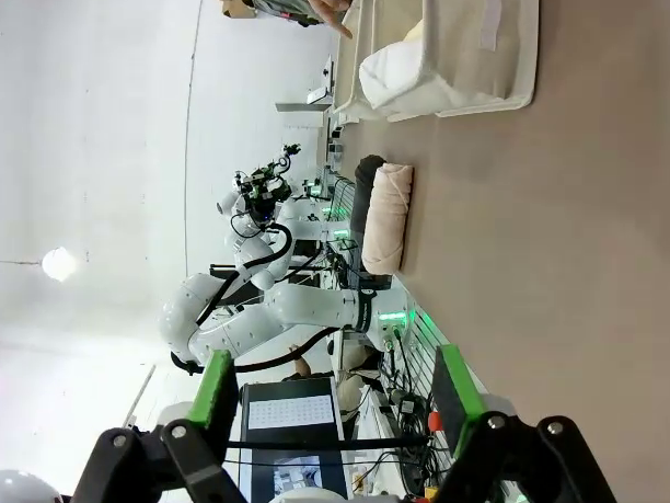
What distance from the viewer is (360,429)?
1.53 metres

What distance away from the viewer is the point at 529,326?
1.178ft

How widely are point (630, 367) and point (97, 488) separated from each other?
0.31 metres

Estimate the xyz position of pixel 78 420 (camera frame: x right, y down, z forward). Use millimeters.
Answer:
(-2273, 1468, 2771)

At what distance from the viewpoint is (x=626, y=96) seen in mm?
228

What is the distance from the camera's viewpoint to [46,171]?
159.64 inches

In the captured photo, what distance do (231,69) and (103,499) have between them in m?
5.22

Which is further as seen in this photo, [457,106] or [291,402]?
[291,402]

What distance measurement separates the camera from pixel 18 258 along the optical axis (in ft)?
13.48

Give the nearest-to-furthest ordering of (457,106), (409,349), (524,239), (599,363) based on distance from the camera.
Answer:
(599,363), (524,239), (457,106), (409,349)

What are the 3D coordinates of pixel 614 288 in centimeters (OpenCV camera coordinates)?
(21.2, 2.7, 24.8)

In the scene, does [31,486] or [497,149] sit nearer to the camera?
[31,486]

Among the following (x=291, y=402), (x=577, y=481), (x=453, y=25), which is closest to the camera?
(x=577, y=481)

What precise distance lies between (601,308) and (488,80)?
24.3cm

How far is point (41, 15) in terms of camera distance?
11.560 ft

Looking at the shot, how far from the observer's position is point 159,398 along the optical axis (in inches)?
130.92

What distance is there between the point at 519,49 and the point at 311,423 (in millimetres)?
1309

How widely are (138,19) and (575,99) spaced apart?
538.6cm

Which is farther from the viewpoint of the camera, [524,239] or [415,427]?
[415,427]

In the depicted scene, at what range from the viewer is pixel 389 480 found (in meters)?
1.07

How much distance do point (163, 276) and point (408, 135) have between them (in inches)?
186.18

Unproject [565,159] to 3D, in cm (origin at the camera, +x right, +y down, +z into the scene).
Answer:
(20.7, -8.4, 31.1)

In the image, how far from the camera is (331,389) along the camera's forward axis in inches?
59.11
